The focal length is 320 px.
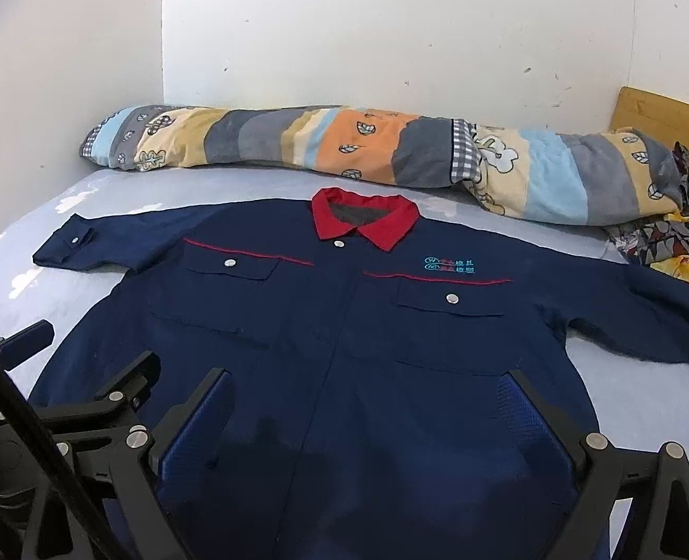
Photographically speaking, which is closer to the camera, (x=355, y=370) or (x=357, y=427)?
(x=357, y=427)

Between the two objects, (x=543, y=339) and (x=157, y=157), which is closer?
(x=543, y=339)

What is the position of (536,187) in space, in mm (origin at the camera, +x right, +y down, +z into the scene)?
(382, -186, 543)

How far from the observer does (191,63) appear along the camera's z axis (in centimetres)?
107.1

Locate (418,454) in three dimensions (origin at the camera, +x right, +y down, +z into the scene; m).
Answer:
(0.057, 0.141, 0.227)

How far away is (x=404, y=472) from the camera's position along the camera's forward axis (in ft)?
0.705

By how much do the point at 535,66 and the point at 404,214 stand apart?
0.948 meters

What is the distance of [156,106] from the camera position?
2.810 ft

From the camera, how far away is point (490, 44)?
83.3 cm

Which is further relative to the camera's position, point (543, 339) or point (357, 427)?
point (543, 339)

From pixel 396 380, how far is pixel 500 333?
0.443 feet

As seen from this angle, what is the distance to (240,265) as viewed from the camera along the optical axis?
1.387 feet

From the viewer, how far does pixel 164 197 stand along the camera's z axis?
0.638 meters

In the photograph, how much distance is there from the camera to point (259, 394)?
27.2cm

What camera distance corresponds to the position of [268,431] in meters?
0.243

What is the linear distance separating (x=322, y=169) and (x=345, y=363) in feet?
1.679

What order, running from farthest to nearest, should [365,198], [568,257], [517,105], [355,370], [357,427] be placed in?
[517,105] > [365,198] > [568,257] > [355,370] > [357,427]

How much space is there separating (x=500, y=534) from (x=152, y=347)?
0.372 m

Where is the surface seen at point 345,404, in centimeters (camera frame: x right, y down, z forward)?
(0.0, 10.7, 26.4)

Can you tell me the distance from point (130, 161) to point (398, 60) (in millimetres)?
972

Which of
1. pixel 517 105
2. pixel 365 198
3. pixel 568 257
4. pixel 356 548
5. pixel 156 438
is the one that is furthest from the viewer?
pixel 517 105

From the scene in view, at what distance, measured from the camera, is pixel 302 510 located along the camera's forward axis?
0.192m

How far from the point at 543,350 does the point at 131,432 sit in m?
0.355
